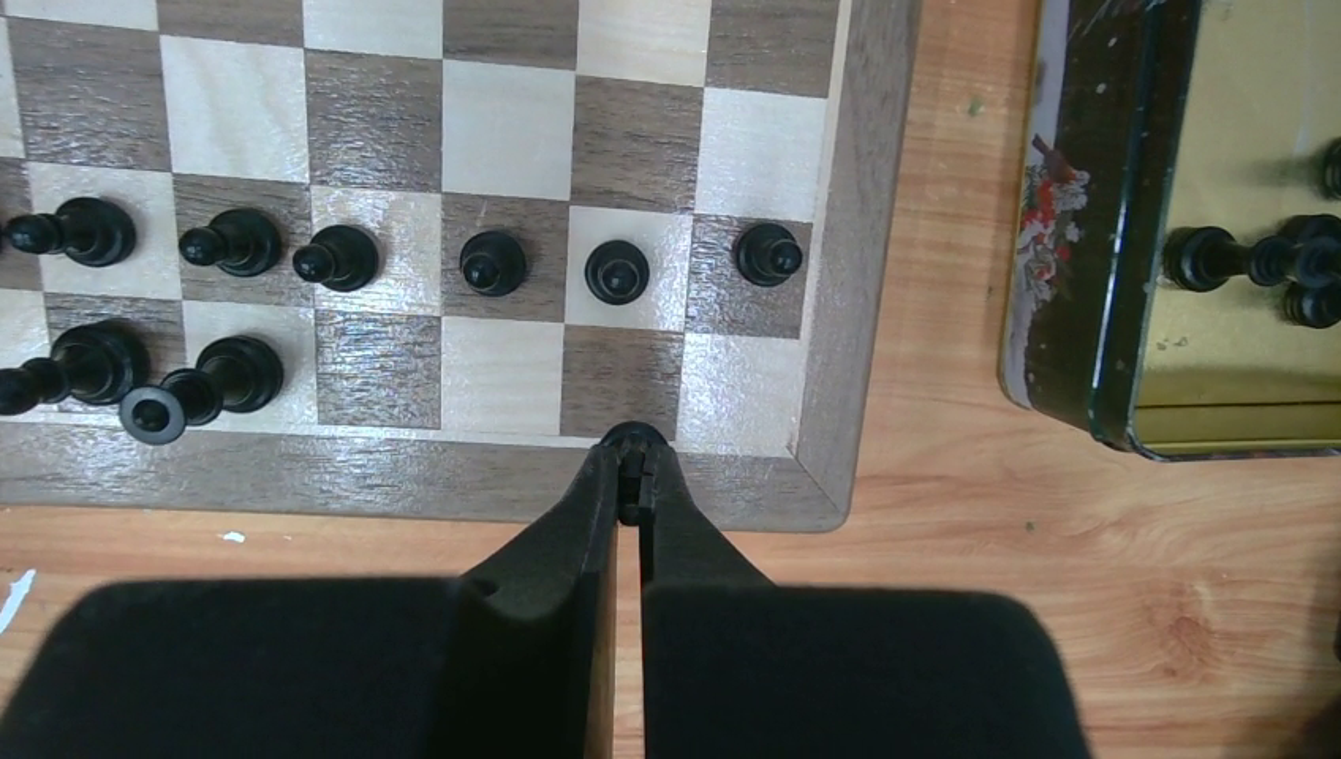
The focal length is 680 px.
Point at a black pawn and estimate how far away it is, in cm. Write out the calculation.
Location: (86, 233)
Endpoints: (70, 200), (70, 258)
Apparent size = 258 - 200 = 58 px
True size: about 1.3 cm
Depth = focal length * true size / apparent size = 680 * 1.3 / 58 = 15.2 cm
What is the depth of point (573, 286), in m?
0.171
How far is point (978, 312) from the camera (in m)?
0.209
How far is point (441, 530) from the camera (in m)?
0.208
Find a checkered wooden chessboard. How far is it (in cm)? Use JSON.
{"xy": [649, 122], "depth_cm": 16.3}
